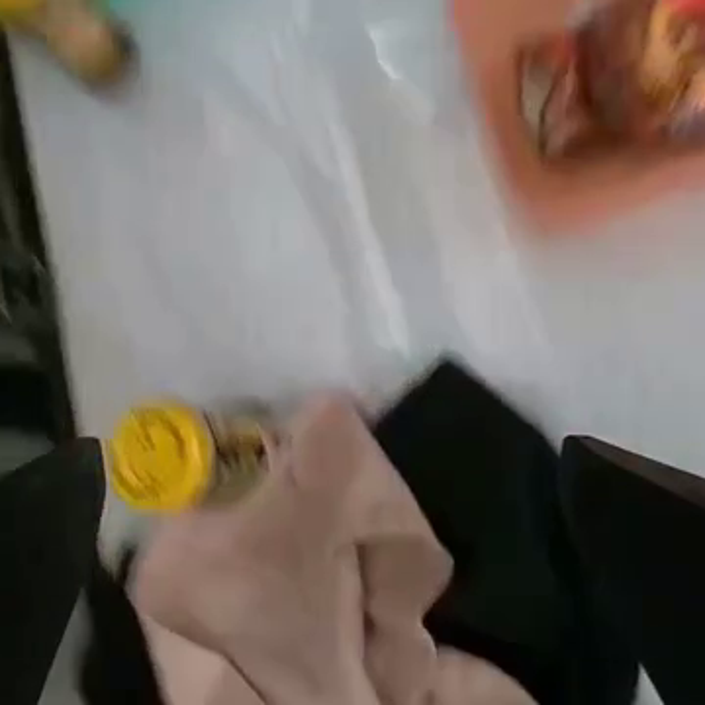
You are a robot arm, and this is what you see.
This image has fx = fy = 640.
From the lens, the tan cloth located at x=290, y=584 is about 322 millimetres away.
From the lens, the yellow-lidded jar located at x=185, y=451 is about 272 millimetres away.
For a straight-on approach to the tan cloth, shift the end effector 3 millimetres to the left and 166 millimetres down.
The lateral correction needed for the yellow-lidded jar located at x=185, y=451 is to the left.
